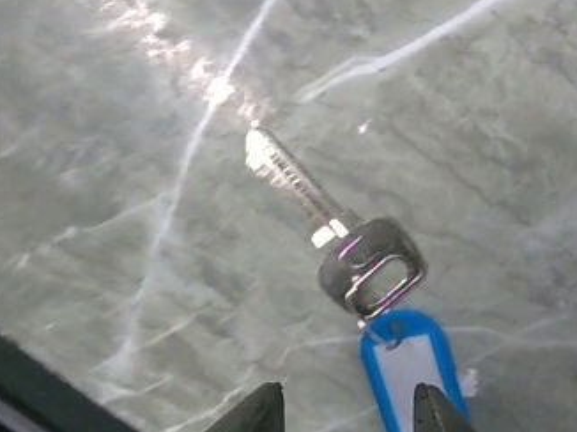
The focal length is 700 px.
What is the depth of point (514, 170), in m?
0.16
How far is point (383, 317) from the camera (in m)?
0.17
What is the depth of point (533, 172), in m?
0.16
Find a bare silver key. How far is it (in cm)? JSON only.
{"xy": [370, 264], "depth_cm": 17.1}
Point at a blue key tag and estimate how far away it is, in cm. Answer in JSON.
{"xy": [406, 353], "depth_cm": 17.8}
